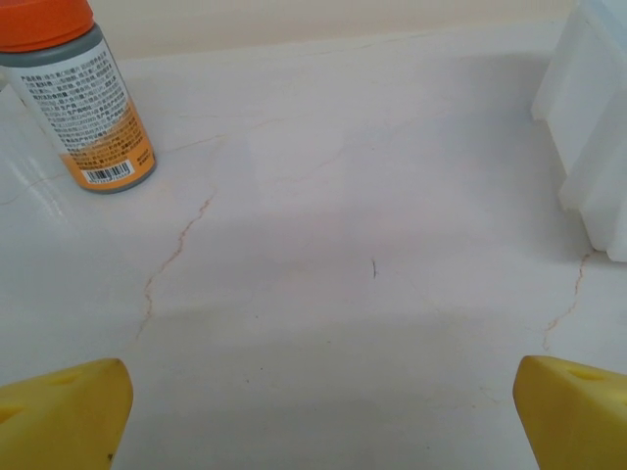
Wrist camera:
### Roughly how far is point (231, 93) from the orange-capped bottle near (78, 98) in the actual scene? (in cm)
14.5cm.

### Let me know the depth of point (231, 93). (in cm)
32.3cm.

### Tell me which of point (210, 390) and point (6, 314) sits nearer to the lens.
Point (210, 390).

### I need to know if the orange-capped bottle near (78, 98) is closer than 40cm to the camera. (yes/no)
Yes.

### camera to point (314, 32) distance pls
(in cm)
38.9cm.

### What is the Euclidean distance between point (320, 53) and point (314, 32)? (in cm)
4.3cm.

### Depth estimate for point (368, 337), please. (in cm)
17.4cm.

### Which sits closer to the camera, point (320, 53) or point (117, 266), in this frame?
Point (117, 266).

